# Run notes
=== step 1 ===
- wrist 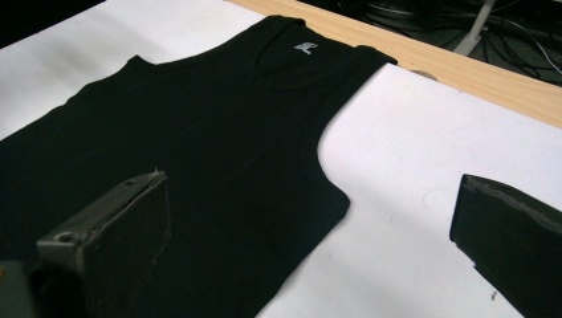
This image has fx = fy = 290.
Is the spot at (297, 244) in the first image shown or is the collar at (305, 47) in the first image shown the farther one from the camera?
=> collar at (305, 47) in the first image shown
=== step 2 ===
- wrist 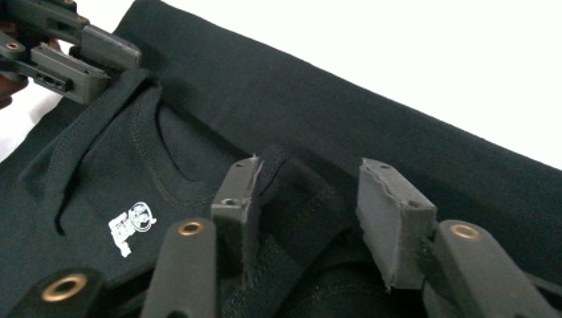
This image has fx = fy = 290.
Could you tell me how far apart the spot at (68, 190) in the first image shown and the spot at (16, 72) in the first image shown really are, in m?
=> 0.278
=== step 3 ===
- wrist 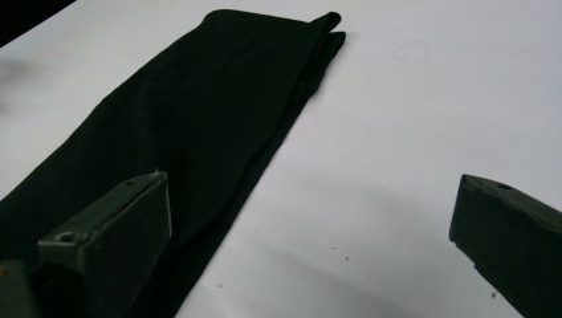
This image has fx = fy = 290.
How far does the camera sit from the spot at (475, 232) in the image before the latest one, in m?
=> 0.064
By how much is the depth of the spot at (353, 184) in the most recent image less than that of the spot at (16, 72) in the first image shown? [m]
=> 0.244
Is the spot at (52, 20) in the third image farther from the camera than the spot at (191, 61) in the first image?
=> yes
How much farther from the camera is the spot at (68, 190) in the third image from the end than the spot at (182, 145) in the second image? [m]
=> 0.109
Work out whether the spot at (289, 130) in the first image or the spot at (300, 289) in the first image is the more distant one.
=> spot at (289, 130) in the first image
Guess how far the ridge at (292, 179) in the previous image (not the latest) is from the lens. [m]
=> 0.115
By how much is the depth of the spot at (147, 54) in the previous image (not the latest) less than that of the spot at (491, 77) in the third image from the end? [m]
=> 0.114
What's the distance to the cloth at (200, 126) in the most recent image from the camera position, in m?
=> 0.245
